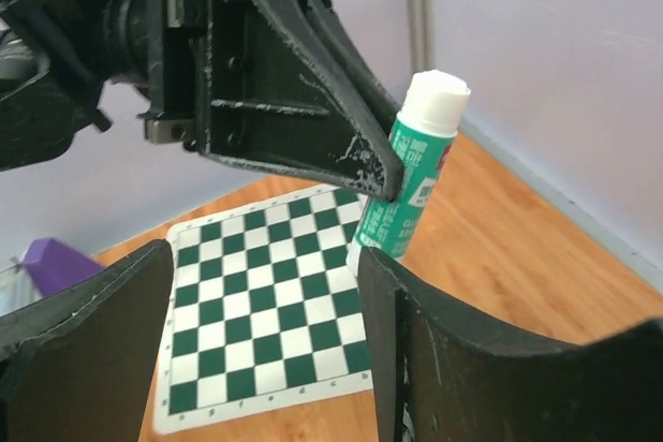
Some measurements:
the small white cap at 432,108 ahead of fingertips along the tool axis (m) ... 0.024
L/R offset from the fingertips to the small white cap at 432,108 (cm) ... 5.0 to the right
